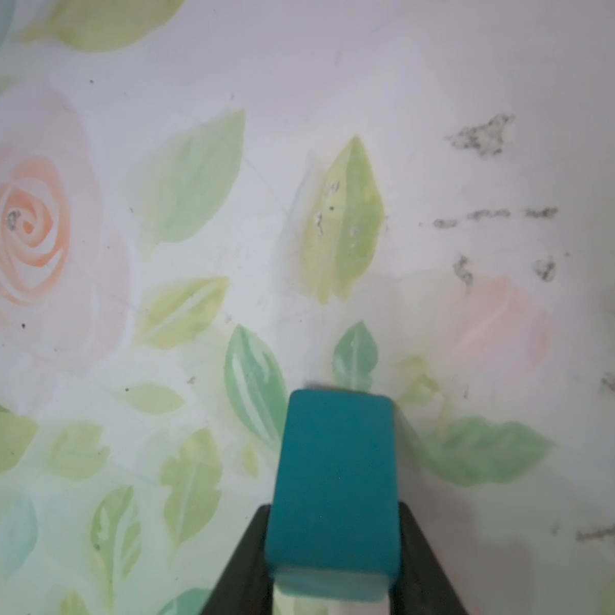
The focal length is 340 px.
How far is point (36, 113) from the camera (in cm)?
12.2
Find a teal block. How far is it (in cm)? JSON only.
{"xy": [334, 524], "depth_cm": 7.6}
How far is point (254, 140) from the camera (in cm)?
10.4
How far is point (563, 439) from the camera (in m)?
0.088
